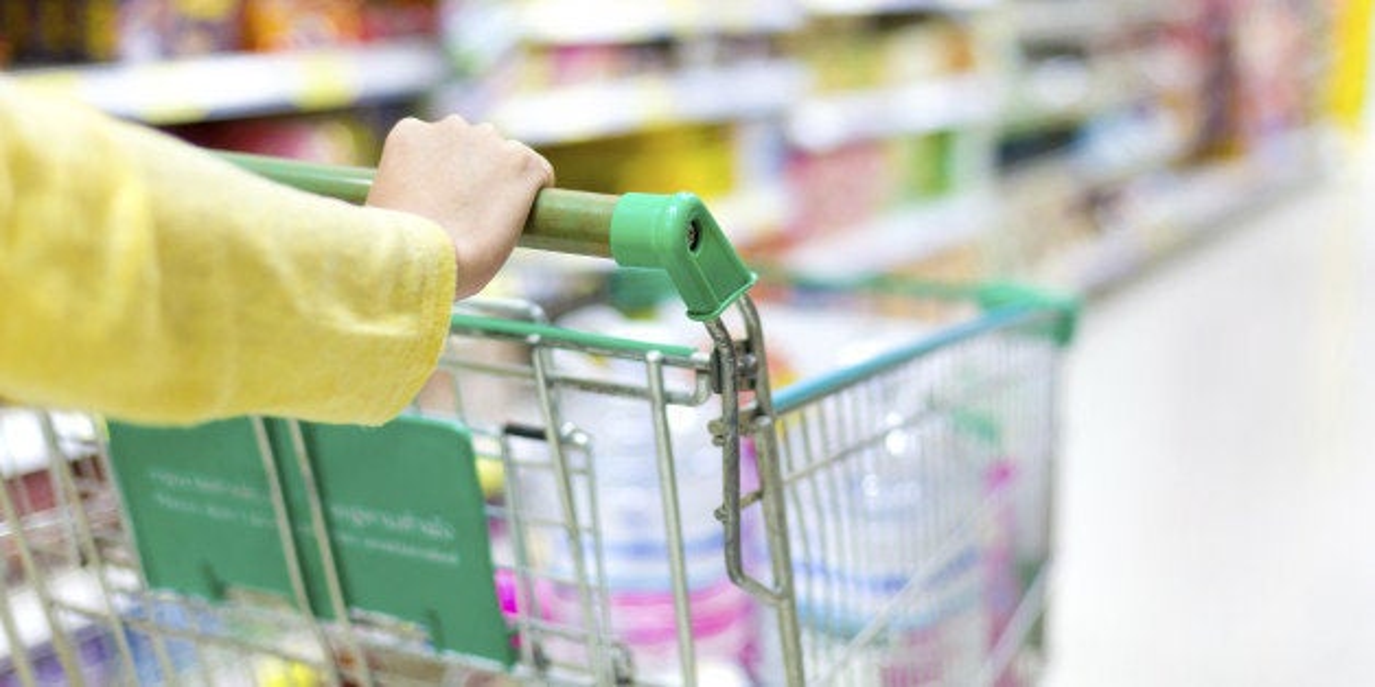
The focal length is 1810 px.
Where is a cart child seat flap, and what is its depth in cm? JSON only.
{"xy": [364, 521], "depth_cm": 121.2}
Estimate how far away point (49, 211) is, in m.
0.901
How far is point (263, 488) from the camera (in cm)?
123.9
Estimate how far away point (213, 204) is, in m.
0.934
